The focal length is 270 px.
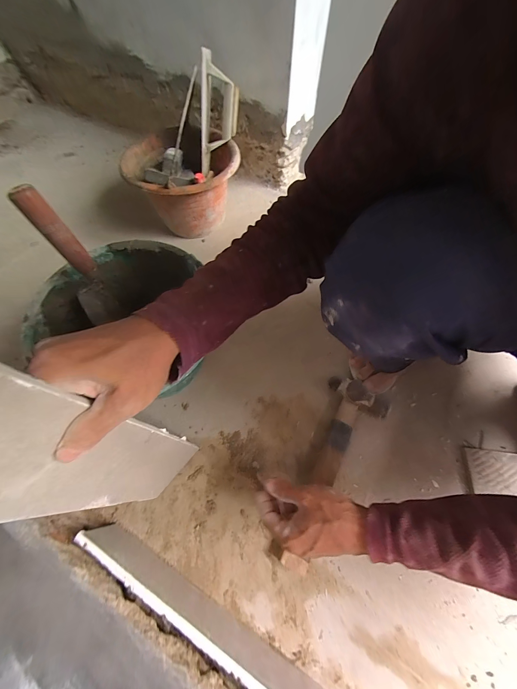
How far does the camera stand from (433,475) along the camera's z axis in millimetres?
449

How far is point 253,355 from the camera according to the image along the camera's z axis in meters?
0.56

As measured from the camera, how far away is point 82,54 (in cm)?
71.5

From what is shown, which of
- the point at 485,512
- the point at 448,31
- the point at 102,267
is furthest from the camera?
the point at 102,267

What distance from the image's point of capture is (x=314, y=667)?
1.141ft

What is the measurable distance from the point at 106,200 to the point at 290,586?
34.47 inches

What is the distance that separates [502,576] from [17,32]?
1345mm

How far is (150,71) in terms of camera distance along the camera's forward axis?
2.106ft

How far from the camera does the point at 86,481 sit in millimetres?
250

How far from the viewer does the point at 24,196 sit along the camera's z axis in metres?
0.31

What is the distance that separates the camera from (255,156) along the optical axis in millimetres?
744

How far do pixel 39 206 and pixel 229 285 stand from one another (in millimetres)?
262

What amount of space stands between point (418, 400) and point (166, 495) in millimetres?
468

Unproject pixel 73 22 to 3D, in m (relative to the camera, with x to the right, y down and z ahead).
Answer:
(-0.422, -0.733, 0.625)

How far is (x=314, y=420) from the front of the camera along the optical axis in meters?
0.49

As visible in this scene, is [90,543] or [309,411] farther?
[309,411]

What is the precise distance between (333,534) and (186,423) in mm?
297

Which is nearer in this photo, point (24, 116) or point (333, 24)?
point (333, 24)

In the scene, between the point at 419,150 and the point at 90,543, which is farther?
the point at 90,543

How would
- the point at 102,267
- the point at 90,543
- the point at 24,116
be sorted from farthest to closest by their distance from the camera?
the point at 24,116
the point at 102,267
the point at 90,543

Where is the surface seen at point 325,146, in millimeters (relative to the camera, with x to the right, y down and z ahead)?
(63, -188, 261)

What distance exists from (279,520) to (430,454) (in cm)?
30.8

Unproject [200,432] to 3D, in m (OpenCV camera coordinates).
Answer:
(-0.102, 0.155, 0.482)
